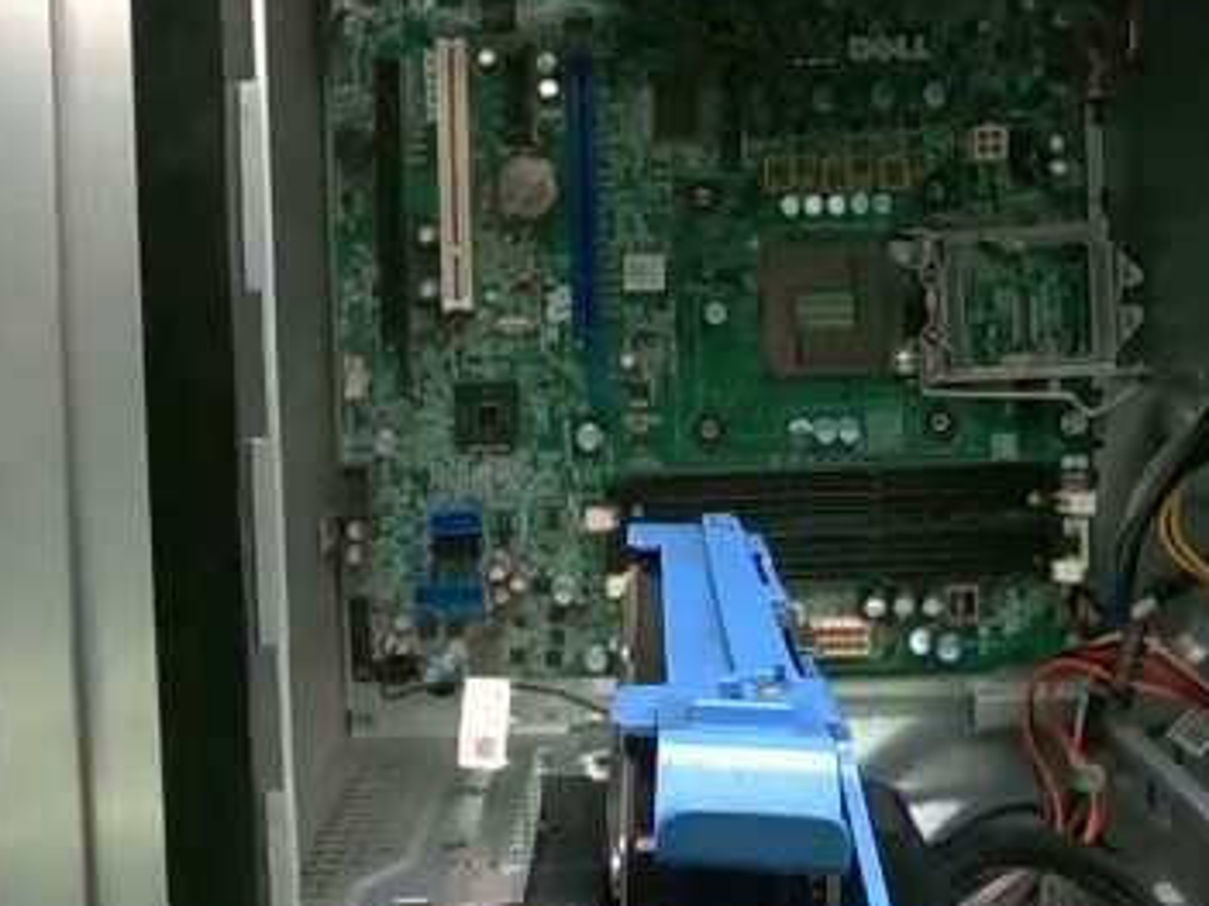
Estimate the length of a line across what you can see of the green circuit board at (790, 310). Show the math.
Real size: about 24.3 cm
Endpoints: (335, 310), (1097, 310)
Size in the image = 1097 - 335 = 762 px
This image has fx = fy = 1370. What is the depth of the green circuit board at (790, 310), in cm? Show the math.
Distance from the camera = focal length * real size / size in the image = 1370 * 24.3 / 762 = 43.7 cm
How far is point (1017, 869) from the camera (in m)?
0.407
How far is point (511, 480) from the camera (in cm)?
44.1
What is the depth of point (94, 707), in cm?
46.4
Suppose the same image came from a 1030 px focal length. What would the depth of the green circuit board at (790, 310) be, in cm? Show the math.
Distance from the camera = focal length * real size / size in the image = 1030 * 24.3 / 762 = 32.8 cm
